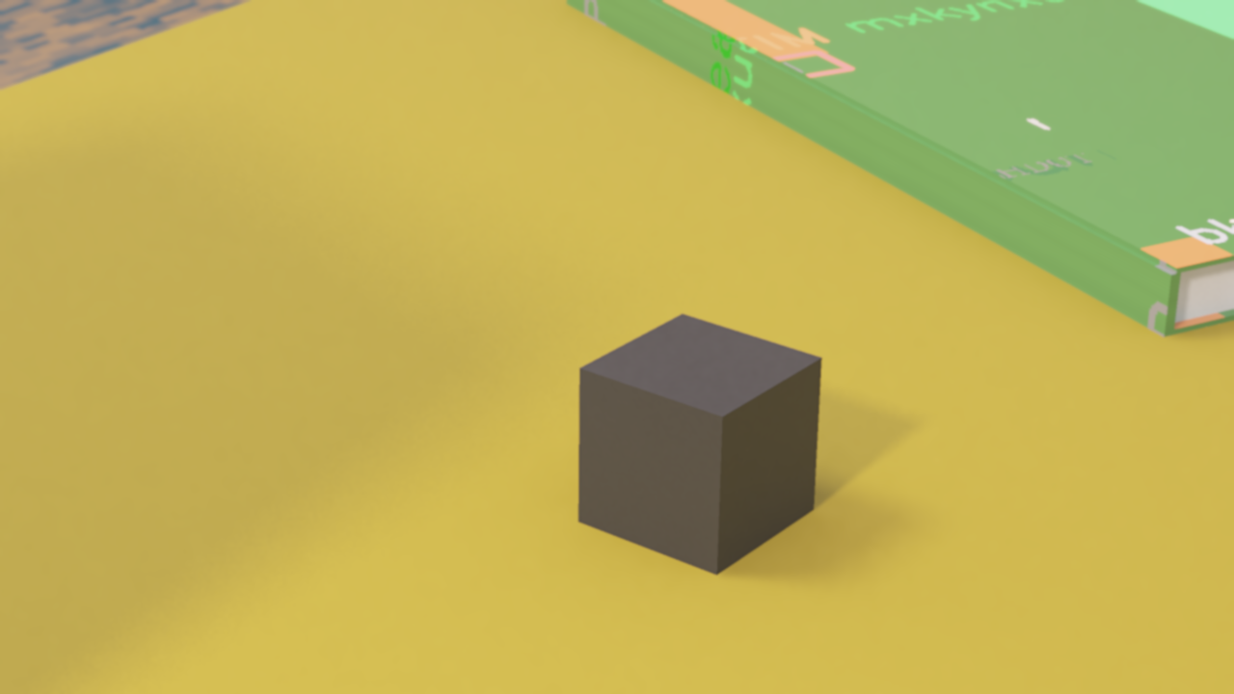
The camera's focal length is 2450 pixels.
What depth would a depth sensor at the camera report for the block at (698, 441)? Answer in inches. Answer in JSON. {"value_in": 12.4}
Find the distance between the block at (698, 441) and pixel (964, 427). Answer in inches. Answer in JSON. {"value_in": 2.4}
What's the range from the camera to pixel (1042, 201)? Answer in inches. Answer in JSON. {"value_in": 16.3}
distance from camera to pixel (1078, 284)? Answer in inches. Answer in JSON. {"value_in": 16.1}
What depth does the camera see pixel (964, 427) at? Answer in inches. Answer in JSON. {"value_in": 14.2}
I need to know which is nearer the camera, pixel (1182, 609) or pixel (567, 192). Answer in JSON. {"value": "pixel (1182, 609)"}
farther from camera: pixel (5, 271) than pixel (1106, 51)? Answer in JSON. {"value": false}
